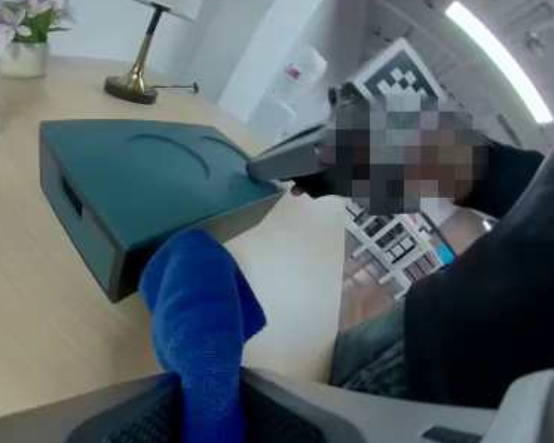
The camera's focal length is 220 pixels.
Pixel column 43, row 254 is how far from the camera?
About 4.2 in
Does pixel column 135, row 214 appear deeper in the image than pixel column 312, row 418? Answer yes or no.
Yes
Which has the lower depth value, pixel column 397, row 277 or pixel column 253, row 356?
Pixel column 253, row 356
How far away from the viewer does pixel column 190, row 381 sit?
About 2.9 in
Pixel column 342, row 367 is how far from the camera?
About 8.8 in
